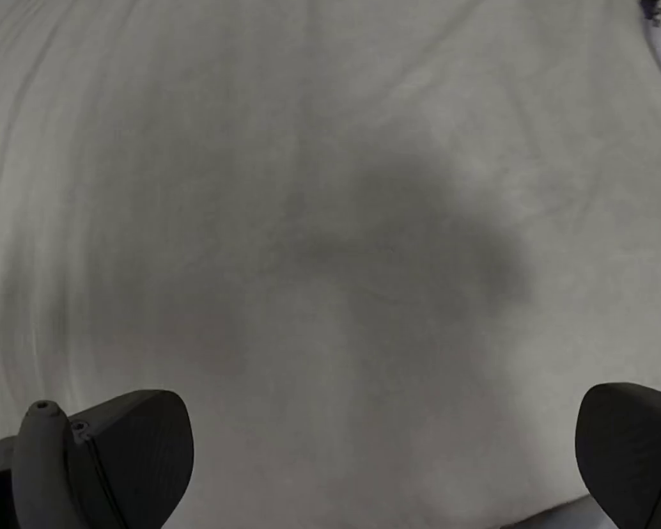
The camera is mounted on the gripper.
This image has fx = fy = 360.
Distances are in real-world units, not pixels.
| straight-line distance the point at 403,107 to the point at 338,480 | 24.3 cm |
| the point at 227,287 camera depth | 22.5 cm |
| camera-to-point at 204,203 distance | 24.1 cm |
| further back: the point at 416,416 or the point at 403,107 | The point at 403,107 |
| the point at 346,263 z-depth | 21.7 cm |
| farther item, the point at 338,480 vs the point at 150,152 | The point at 150,152 |
